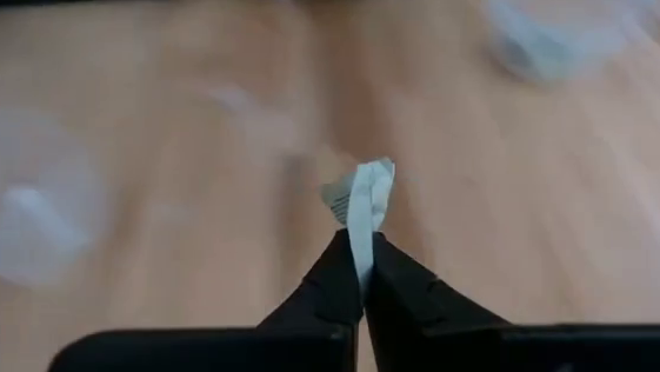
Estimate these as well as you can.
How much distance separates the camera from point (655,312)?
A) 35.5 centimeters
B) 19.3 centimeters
B)
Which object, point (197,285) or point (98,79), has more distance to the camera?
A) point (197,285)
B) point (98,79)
B)
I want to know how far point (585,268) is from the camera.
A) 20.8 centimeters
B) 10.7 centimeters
A)
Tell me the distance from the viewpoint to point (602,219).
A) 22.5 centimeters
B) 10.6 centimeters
A)
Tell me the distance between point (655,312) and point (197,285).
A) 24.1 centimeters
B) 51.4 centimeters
A)
